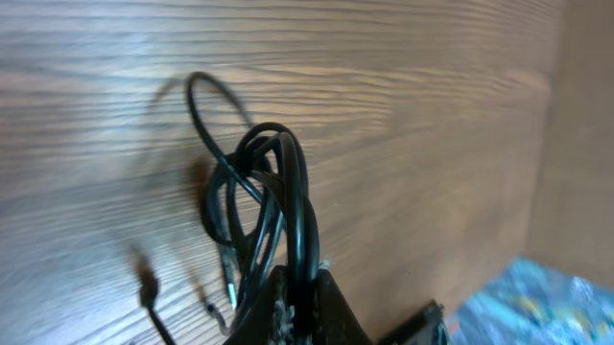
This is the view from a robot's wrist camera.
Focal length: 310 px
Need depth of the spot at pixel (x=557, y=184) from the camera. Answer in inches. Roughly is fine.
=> ~27 in
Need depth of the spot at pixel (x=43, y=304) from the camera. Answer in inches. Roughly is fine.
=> ~8 in
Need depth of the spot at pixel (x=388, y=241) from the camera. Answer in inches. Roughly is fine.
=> ~16 in
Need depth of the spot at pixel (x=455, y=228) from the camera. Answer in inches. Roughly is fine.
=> ~20 in
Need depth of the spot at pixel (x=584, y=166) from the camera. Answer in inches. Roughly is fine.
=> ~25 in
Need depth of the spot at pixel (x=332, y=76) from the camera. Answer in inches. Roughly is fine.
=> ~12 in
